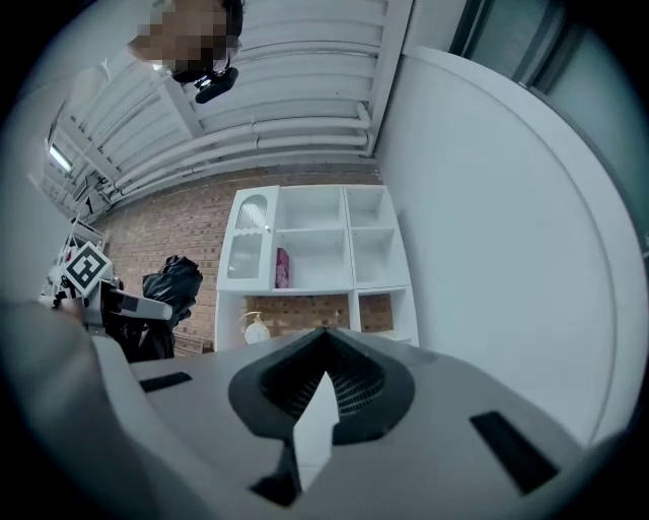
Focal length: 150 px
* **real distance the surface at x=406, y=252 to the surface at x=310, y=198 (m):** 0.80
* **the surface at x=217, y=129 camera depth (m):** 1.25
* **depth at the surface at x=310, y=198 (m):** 1.05
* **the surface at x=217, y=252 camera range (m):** 1.12
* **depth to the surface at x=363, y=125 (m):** 1.07
